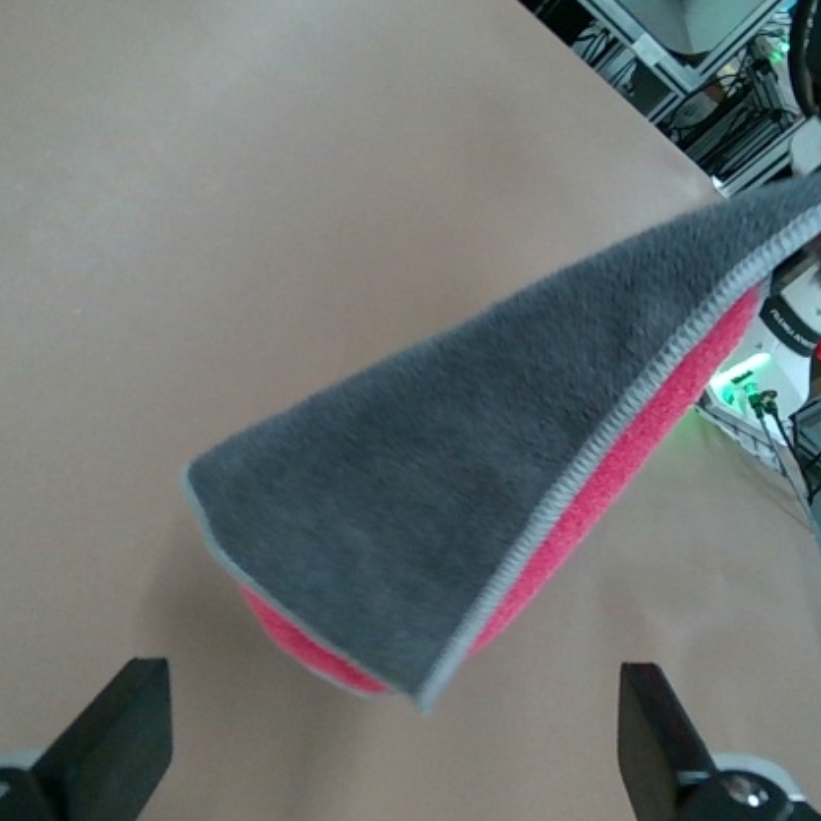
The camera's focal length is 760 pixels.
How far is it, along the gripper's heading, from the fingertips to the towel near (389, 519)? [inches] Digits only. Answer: 4.6
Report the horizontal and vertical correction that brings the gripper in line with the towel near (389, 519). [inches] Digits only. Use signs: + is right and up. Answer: -0.4, 0.2
